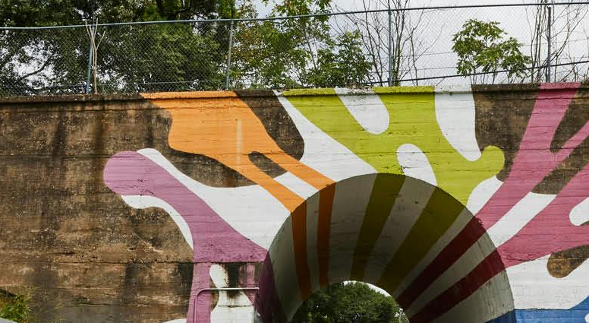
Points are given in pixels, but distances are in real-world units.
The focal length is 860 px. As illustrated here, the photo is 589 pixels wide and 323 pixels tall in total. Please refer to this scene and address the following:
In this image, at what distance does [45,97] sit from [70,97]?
17.6 inches

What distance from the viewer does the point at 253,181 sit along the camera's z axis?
1514cm

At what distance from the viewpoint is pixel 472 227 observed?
49.0 ft

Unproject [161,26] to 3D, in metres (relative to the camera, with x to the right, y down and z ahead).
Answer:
(-2.56, -2.59, 17.26)

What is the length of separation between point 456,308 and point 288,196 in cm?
575

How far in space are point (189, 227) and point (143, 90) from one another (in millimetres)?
2894

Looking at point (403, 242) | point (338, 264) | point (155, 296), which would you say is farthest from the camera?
point (338, 264)

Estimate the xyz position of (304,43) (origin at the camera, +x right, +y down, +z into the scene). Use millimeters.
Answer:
(240, -2428, 18136)

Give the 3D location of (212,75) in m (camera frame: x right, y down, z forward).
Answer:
(-1.54, -1.62, 16.75)

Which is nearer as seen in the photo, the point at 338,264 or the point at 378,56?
the point at 378,56

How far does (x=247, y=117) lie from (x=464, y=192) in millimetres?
4062

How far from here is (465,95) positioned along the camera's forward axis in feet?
50.1

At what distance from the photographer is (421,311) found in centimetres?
2277

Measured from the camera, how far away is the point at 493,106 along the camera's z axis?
49.8ft

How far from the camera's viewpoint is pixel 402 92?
50.6 ft

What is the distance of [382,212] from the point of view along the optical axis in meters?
16.9

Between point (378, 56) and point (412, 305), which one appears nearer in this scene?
point (378, 56)

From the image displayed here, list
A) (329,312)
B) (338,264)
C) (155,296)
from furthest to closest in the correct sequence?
1. (329,312)
2. (338,264)
3. (155,296)

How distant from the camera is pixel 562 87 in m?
15.1

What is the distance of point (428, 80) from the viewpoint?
1558 cm

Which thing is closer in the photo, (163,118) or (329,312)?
(163,118)

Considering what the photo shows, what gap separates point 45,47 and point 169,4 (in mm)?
15407

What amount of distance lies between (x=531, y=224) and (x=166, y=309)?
639cm
